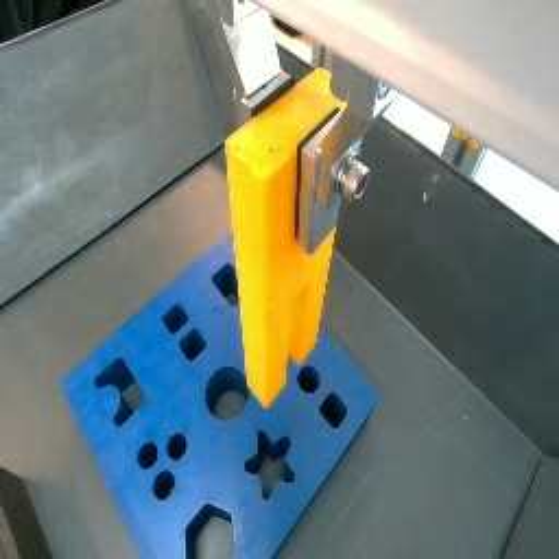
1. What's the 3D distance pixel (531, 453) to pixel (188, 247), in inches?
17.7 in
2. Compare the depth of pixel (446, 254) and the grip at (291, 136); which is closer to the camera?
the grip at (291, 136)
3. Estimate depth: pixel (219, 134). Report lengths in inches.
22.4 in
